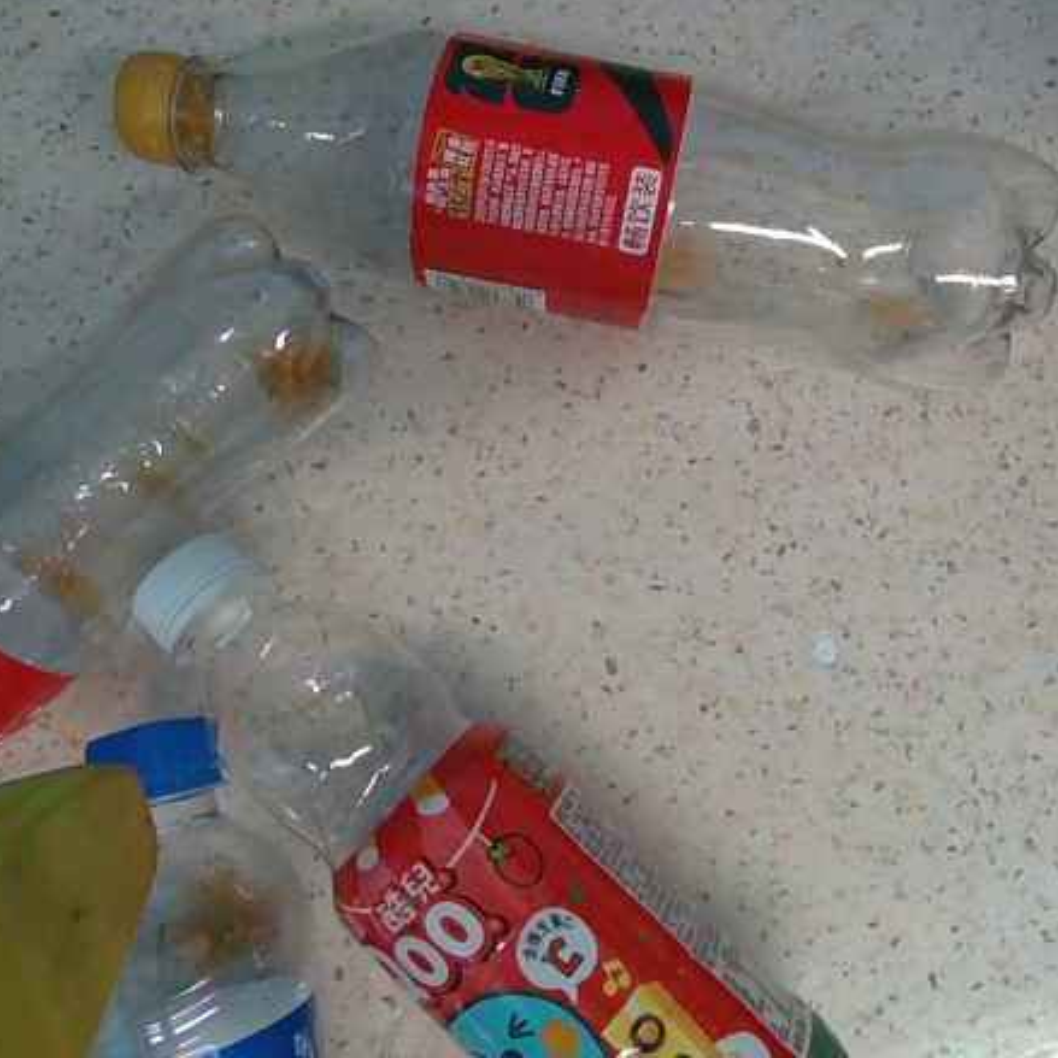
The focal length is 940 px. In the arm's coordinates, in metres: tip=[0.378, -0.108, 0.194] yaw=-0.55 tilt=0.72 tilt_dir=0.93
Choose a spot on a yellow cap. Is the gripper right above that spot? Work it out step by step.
Yellow cap: pixel (148, 107)
Spot straight below the gripper: (571, 749)
Offset right in the image ≈ -0.117 m
Offset up in the image ≈ 0.168 m
Image right, in the arm's axes = (cos(yaw), sin(yaw)) = (cos(-0.55), sin(-0.55)) = (0.853, -0.523)
Image up, in the arm's axes = (-sin(yaw), cos(yaw)) = (0.523, 0.853)
Move = offset right * image right + offset up * image up = -0.117 * (0.853, -0.523) + 0.168 * (0.523, 0.853) = (-0.012, 0.204) m
New position = tip + move = (0.378, -0.108) + (-0.012, 0.204) = (0.366, 0.096) m
Length of the move = sqrt((-0.012)^2 + 0.204^2) = 0.204 m
Lined up (within 0.02 m)? 0.204 >= 0.02, so no
